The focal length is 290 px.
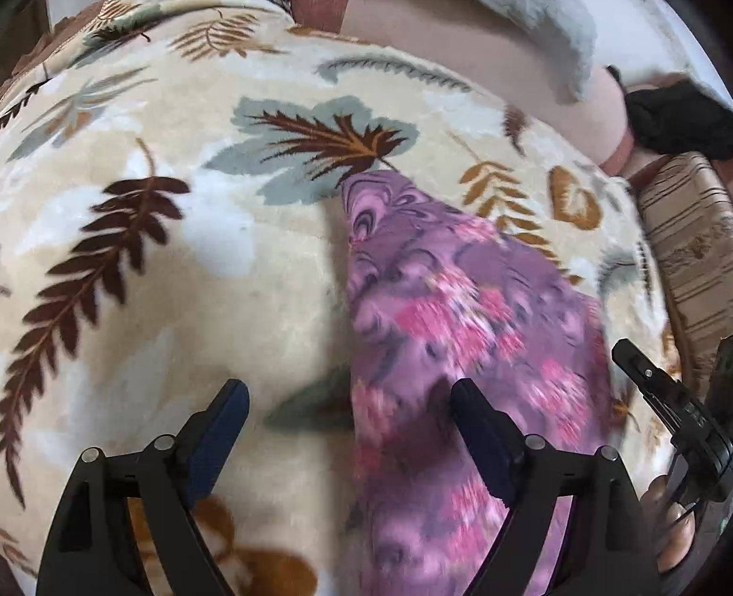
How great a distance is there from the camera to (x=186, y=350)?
111 millimetres

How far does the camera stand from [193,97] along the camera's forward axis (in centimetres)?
15.5

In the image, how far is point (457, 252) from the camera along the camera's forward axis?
12.7 cm

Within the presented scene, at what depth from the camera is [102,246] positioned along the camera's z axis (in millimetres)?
104

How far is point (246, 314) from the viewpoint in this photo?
0.126 meters

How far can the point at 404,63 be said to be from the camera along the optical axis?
27.5 cm

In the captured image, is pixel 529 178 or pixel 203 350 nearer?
pixel 203 350

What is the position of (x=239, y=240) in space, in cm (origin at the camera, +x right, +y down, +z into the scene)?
(-6.4, -3.0, 13.6)

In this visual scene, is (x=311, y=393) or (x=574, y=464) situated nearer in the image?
(x=574, y=464)

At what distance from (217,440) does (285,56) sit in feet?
1.052

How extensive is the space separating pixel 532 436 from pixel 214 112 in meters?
0.250

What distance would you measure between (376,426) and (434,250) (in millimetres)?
75

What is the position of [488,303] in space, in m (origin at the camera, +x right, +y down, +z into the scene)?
(0.056, 0.002, 0.127)

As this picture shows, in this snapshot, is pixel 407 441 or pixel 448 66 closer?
pixel 407 441

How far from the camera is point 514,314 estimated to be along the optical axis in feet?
0.438

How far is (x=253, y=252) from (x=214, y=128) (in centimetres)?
10.4

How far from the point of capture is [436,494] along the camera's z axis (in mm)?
89

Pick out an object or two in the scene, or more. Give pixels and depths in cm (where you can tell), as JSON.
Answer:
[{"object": "purple floral garment", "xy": [458, 334], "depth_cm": 11.4}, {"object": "plush leaf-print blanket", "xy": [164, 287], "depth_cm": 11.5}, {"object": "striped cushion", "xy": [695, 259]}]
